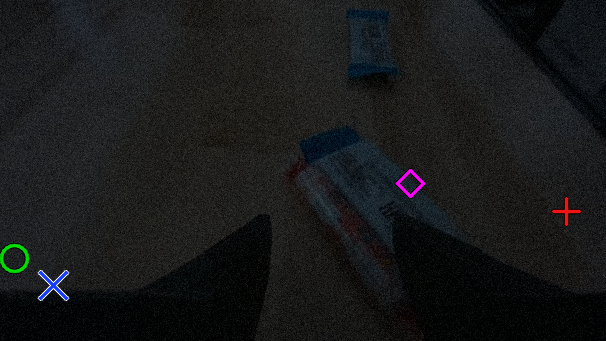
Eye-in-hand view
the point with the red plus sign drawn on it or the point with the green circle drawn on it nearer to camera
The point with the green circle drawn on it
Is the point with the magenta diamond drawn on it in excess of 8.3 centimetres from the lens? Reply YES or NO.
YES
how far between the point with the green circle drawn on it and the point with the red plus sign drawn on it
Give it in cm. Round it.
22 centimetres
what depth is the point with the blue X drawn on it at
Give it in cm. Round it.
10 centimetres
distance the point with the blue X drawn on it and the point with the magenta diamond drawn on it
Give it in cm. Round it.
14 centimetres
